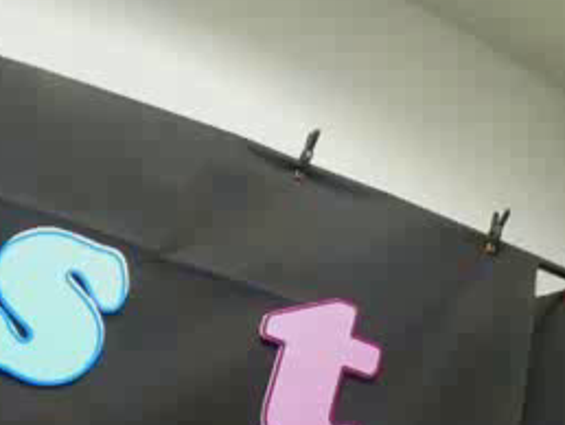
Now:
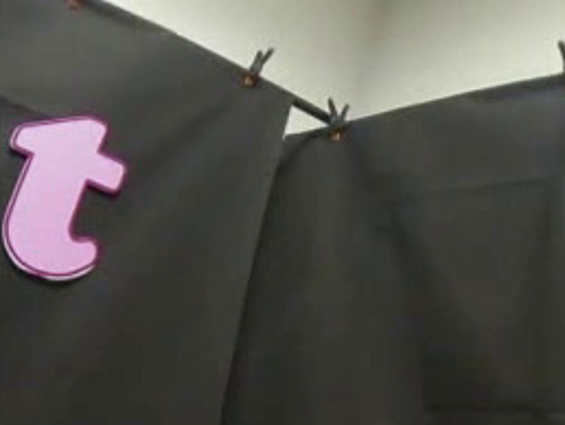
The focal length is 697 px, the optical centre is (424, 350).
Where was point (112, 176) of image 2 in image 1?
[368, 360]
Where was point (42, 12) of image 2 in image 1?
[268, 187]
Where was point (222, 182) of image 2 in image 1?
[478, 358]
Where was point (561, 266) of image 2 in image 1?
out of view
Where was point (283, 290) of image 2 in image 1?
out of view
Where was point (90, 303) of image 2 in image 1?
out of view
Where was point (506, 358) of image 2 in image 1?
out of view
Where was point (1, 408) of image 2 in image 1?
out of view
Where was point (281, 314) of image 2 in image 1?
out of view
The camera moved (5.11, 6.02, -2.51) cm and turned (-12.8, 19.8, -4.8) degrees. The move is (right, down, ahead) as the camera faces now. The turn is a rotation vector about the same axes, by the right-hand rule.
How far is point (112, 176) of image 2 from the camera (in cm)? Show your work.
In image 1: (368, 360)
Lens distortion: too large to triangulate
Depth ≈ 90.0 cm
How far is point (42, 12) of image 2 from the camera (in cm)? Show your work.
In image 1: (268, 187)
Lens distortion: too large to triangulate
Depth ≈ 81.4 cm
